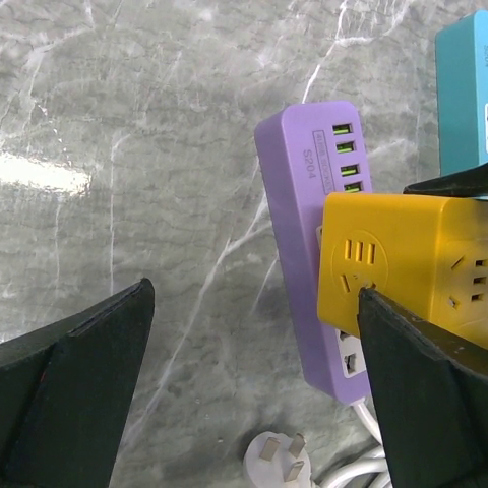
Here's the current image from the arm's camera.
If you push the teal power strip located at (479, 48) toward the centre of the photo, on which side of it are you, left or right? -> Right
Should the gripper head right in the camera's view if it wants to get sideways closer to the teal power strip? -> Yes
